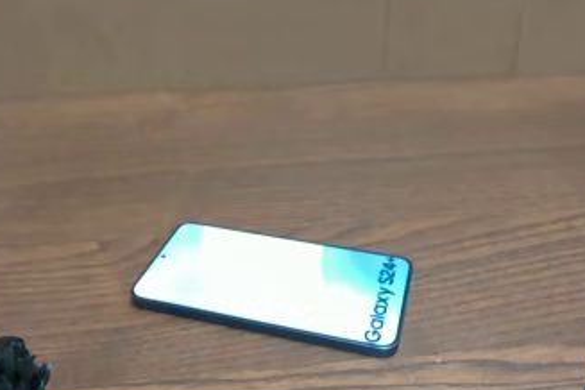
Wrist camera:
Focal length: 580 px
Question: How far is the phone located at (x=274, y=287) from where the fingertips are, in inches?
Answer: about 9.9 inches

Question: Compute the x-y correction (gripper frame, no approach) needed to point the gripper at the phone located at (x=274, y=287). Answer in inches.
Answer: left by 1.1 inches, then down by 5.7 inches

